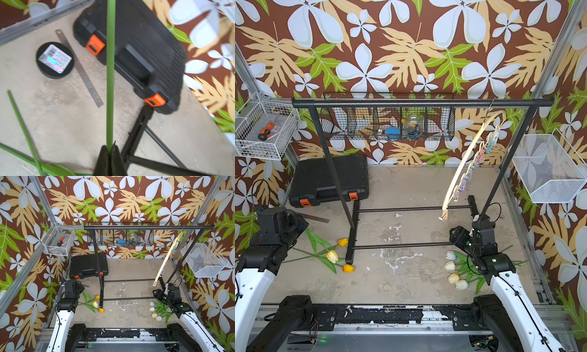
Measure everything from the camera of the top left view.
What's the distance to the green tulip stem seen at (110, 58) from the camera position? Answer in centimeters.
Roughly 7.5 cm from the viewpoint.
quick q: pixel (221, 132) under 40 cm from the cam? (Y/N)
N.
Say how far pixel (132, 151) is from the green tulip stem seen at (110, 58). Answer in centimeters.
Best guess: 29.4 cm.
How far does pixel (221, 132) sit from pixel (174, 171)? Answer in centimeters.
Estimated: 58.1 cm.
